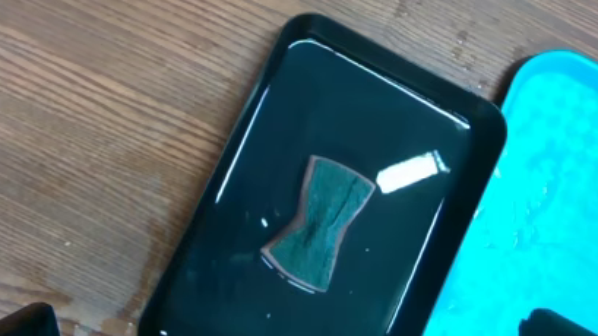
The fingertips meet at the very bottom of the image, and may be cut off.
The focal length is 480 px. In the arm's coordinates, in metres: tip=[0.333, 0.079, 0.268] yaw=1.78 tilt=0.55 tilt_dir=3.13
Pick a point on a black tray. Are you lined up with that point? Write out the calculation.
Black tray: at (244, 190)
Where the gripper would land: (241, 231)
Error right in the image ~ 0.002 m
Error up in the image ~ 0.031 m
Image right, in the arm's axes = (cos(yaw), sin(yaw)) = (cos(1.78), sin(1.78)) = (-0.208, 0.978)
Image up, in the arm's axes = (-sin(yaw), cos(yaw)) = (-0.978, -0.208)
Move = error right * image right + error up * image up = 0.002 * (-0.208, 0.978) + 0.031 * (-0.978, -0.208) = (-0.031, -0.004) m
New position = tip + move = (0.333, 0.079) + (-0.031, -0.004) = (0.302, 0.075) m
Length of the move = sqrt((-0.031)**2 + (-0.004)**2) = 0.031 m
Lined up (within 0.02 m)? 0.031 >= 0.02, so no
